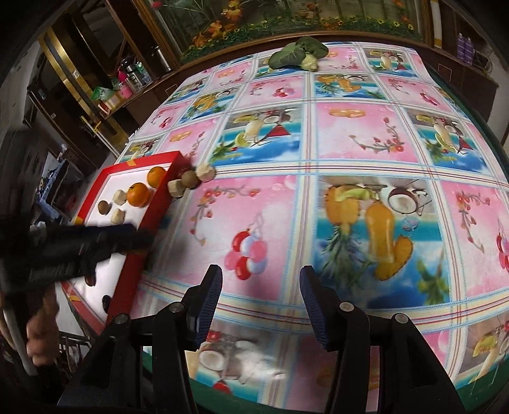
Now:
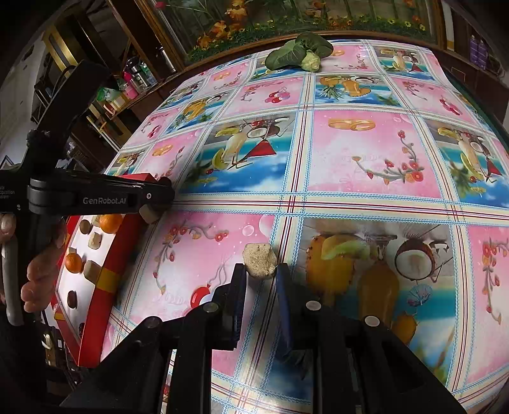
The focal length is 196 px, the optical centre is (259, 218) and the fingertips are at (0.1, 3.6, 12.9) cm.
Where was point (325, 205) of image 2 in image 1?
[333, 167]
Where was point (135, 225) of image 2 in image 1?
[167, 194]
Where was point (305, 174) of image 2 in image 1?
[315, 147]
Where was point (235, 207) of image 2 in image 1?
[262, 172]
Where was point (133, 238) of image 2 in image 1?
[165, 206]
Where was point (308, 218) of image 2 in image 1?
[322, 176]
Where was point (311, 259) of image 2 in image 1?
[328, 201]
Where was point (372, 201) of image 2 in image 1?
[367, 164]
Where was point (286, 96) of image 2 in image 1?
[291, 91]
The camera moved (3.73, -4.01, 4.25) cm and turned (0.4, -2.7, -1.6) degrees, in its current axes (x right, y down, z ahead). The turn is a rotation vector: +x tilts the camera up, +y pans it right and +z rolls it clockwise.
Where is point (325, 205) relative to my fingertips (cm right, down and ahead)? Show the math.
Same point in image 1: (333, 167)
Lens distortion: too large to triangulate
Estimated depth ≈ 14.5 cm
Right of the camera ≈ 5.2 cm
Down from the camera ≈ -1.0 cm
Offset = (right, down, depth) − fingertips = (5.2, -1.0, 14.5) − (0.1, 3.6, 12.9) = (5.1, -4.6, 1.6) cm
Is that point where the fingertips would close? no
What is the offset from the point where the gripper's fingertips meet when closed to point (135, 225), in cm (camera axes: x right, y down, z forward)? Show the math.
Same point in image 1: (167, 194)
Lens distortion: too large to triangulate
Estimated depth ≈ 19.4 cm
Right of the camera ≈ -14.3 cm
Down from the camera ≈ 0.8 cm
Offset = (right, down, depth) − fingertips = (-14.3, 0.8, 19.4) − (0.1, 3.6, 12.9) = (-14.4, -2.8, 6.5) cm
Is that point where the fingertips would close? no
